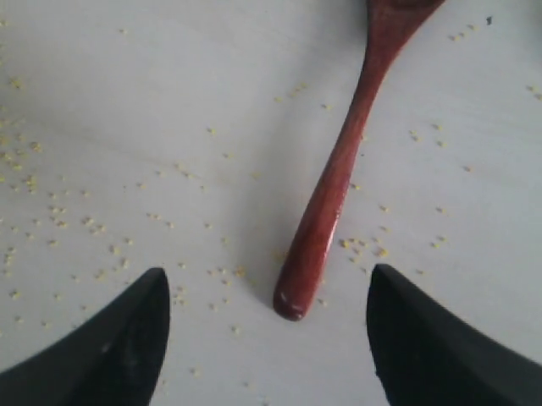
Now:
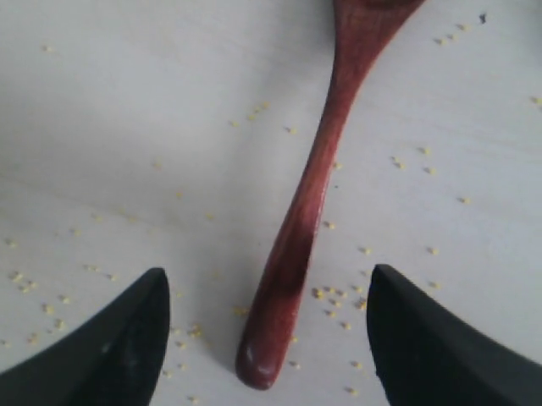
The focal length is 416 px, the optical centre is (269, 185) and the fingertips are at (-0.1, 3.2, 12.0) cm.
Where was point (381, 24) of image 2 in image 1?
[405, 21]
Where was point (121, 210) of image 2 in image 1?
[180, 168]
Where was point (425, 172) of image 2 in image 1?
[438, 144]
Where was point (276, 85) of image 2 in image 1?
[315, 69]
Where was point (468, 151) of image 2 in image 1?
[474, 129]
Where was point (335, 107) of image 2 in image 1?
[365, 89]
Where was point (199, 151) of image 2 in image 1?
[247, 121]
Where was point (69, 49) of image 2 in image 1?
[141, 32]
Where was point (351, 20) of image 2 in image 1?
[381, 17]
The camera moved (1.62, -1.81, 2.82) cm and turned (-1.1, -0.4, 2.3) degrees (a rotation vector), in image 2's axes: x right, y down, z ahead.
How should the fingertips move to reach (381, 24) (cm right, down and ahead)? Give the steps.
Same point in image 1: (405, 21)
Lens distortion: small
Without the rotation = (405, 21) rotated by (1.1, 0.4, -2.3) degrees = (402, 6)
Shift in x = 402 − 381 = 21 px
Pixels from centre = 402 − 269 = 133 px
Depth = (focal length × move right − pixels from centre × move ahead) ÷ shift = (416 × 1.62 − 133 × 2.82) ÷ 21 = (673.92 − 375.06) ÷ 21 = 298.86 ÷ 21 = 14.2 cm
Right of the camera = (x − centre x) × depth ÷ focal length = (381 − 269) × 14.2 ÷ 416 = 3.8 cm
Down from the camera = (y − centre y) × depth ÷ focal length = (24 − 185) × 14.2 ÷ 416 = -5.5 cm
Offset = (right, down, depth) − fingertips = (3.8, -5.5, 14.2) − (-0.1, 3.2, 12.0) = (3.9, -8.7, 2.2) cm
Between the fingers? no
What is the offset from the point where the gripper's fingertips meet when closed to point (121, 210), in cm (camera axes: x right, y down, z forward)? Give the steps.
Same point in image 1: (180, 168)
Lens distortion: small
Without the rotation = (180, 168) rotated by (1.1, 0.4, -2.3) degrees = (182, 164)
Shift in x = 182 − 121 = 61 px
Pixels from centre = 182 − 269 = -87 px
Depth = (focal length × move right − pixels from centre × move ahead) ÷ shift = (416 × 1.62 − (-87) × 2.82) ÷ 61 = (673.92 − (-245.34)) ÷ 61 = 919.26 ÷ 61 = 15.1 cm
Right of the camera = (x − centre x) × depth ÷ focal length = (121 − 269) × 15.1 ÷ 416 = -5.4 cm
Down from the camera = (y − centre y) × depth ÷ focal length = (210 − 185) × 15.1 ÷ 416 = 0.9 cm
Offset = (right, down, depth) − fingertips = (-5.4, 0.9, 15.1) − (-0.1, 3.2, 12.0) = (-5.3, -2.3, 3.1) cm
Between the fingers? no
